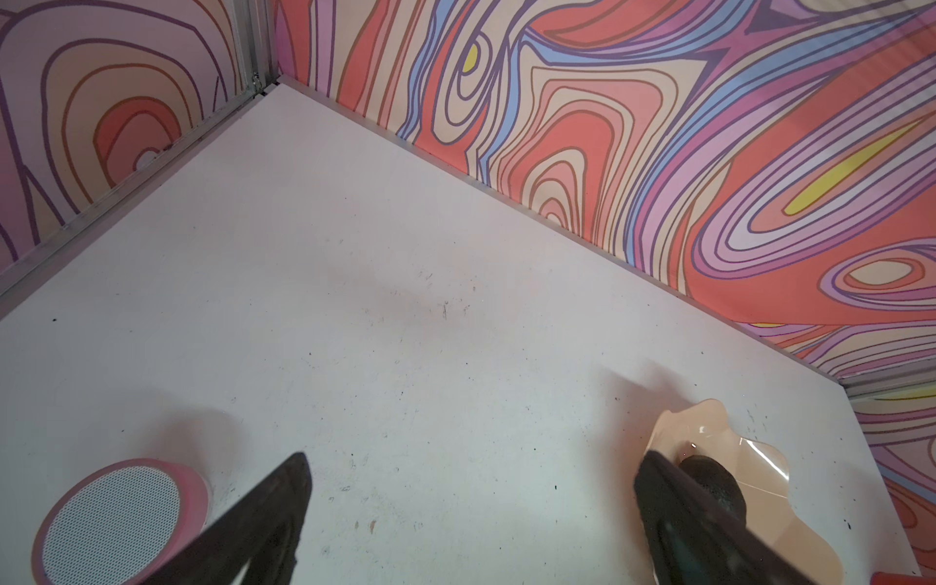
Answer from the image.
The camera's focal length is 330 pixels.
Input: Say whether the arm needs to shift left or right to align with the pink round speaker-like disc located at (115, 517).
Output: left
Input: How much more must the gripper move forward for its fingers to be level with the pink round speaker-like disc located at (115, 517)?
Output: 4.7 centimeters
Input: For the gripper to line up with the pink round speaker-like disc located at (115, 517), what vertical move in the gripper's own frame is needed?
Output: 9.5 centimeters down
